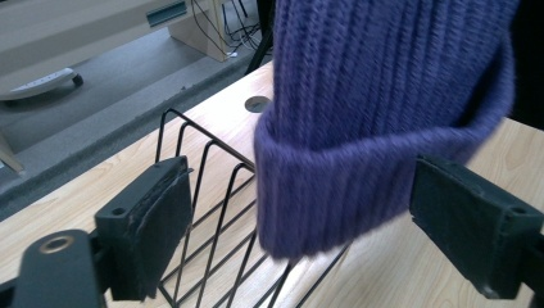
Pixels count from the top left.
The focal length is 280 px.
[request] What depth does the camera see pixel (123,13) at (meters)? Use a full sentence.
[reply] Pixel (123,13) sits 1.212 m from the camera.
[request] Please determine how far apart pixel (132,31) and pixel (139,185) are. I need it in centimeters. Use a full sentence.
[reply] distance from pixel (132,31) to pixel (139,185) is roughly 146.6 cm
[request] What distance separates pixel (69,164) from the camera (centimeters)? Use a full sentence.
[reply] Pixel (69,164) lies at roughly 120.8 cm from the camera.
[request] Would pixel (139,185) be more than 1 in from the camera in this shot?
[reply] yes
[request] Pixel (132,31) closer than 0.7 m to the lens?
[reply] no
